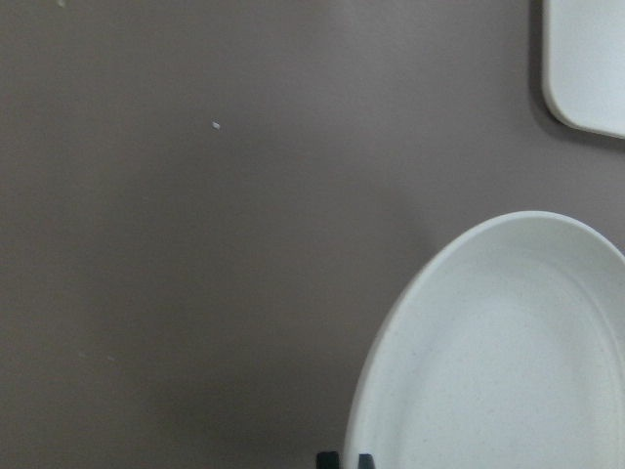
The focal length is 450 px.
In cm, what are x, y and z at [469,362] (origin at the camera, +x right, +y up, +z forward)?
(7.0, -5.6, 20.5)

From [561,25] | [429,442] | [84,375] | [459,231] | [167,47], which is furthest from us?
[561,25]

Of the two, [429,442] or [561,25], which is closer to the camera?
[429,442]

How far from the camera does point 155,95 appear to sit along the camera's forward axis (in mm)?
273

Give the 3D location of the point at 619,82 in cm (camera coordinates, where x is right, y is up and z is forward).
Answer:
(26.5, 13.4, 39.0)

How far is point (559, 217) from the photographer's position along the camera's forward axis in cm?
20.3

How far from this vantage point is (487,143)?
34.5cm

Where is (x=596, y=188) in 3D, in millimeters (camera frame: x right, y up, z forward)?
(234, 41, 375)

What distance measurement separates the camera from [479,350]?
8.17 inches

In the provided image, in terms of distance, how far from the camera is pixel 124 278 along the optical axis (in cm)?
25.5

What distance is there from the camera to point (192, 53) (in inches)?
11.14

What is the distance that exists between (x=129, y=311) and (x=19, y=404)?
70mm

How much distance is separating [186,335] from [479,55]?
298mm

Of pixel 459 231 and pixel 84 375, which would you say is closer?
pixel 84 375

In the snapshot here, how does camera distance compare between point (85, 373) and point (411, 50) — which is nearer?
point (85, 373)

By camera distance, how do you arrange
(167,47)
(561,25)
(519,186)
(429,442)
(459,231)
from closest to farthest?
(429,442), (167,47), (459,231), (519,186), (561,25)

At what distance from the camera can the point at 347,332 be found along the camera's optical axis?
0.967 feet

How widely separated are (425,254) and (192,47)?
0.205 m

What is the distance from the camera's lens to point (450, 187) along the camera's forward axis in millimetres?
331

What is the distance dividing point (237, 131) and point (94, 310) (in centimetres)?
13.4

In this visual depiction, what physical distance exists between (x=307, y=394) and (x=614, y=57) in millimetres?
385

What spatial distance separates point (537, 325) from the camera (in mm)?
224

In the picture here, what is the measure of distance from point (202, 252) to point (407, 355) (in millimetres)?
142
